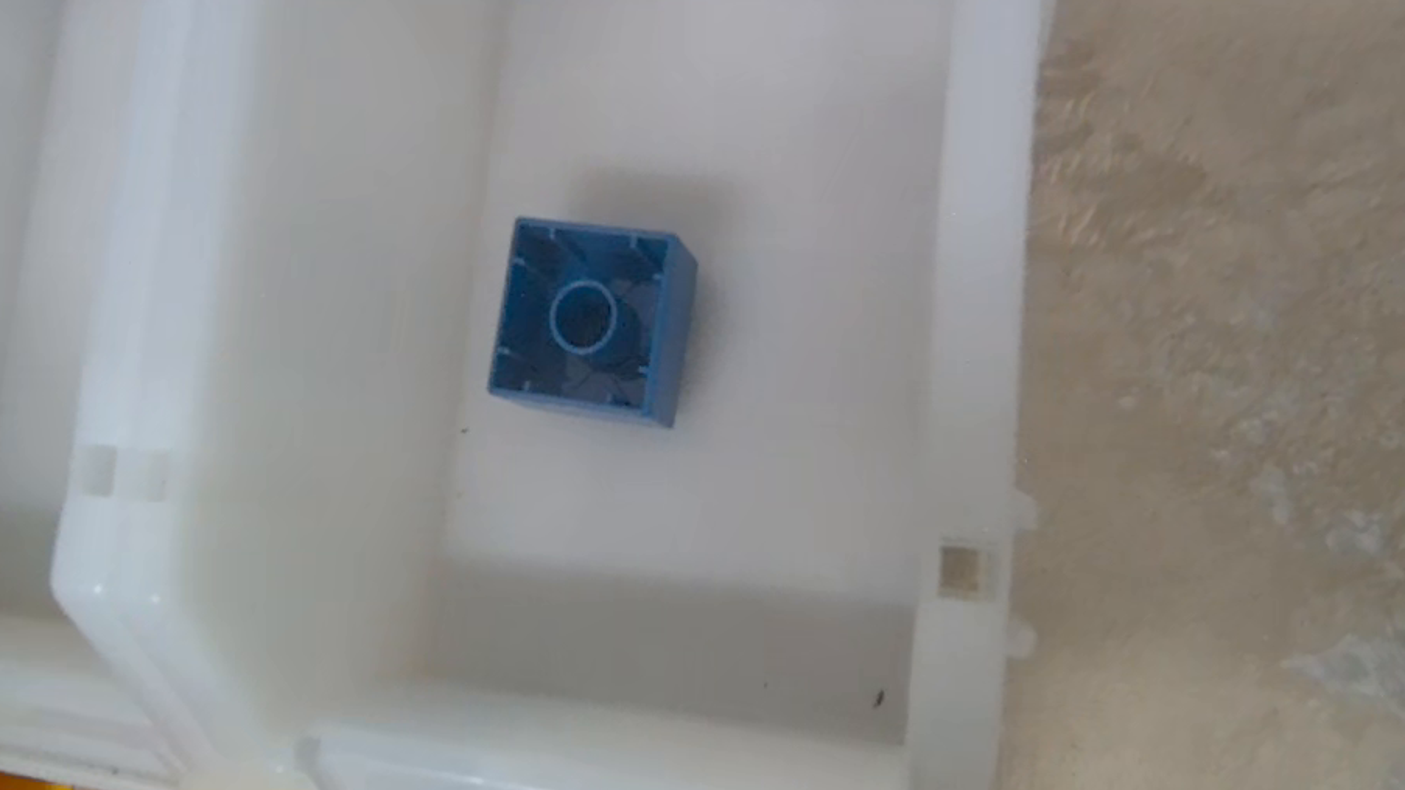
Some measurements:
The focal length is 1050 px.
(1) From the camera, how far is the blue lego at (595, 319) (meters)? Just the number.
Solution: 0.200
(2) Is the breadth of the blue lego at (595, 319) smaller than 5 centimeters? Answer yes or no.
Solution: yes
